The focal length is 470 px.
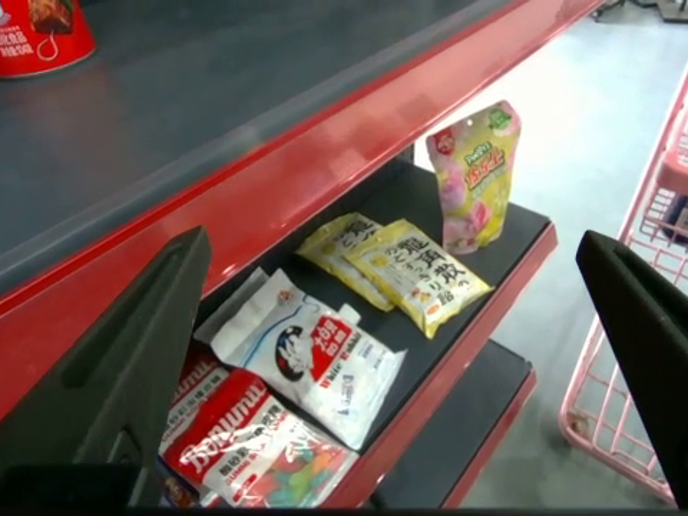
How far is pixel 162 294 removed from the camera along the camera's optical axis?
99 mm

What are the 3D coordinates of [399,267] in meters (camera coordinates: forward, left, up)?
(0.693, -0.082, -0.015)

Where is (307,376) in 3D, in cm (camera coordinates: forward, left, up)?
(56.2, 4.3, -14.2)

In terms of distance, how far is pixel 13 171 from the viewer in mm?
218

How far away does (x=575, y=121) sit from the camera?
200.3 cm

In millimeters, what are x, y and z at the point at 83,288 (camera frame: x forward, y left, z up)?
(174, 94, -11)

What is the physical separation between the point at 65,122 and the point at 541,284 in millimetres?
1274

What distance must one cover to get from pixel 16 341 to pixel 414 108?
0.708ft

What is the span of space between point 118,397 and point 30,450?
1.3 centimetres

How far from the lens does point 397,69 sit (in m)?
0.255

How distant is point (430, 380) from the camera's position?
1.955 ft

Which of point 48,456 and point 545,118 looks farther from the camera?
point 545,118

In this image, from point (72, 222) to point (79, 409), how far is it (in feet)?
0.418

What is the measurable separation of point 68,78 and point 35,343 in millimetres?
200

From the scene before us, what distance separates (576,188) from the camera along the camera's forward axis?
65.57 inches

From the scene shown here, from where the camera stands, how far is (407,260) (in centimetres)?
70.3

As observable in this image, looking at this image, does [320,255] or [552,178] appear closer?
[320,255]

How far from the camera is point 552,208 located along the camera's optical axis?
1591 mm

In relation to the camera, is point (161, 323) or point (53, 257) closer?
point (161, 323)

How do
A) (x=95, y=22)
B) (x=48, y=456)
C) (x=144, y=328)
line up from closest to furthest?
(x=48, y=456)
(x=144, y=328)
(x=95, y=22)

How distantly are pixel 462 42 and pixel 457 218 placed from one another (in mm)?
428

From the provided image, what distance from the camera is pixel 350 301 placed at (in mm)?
684

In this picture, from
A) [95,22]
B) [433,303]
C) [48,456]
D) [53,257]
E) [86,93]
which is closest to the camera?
[48,456]
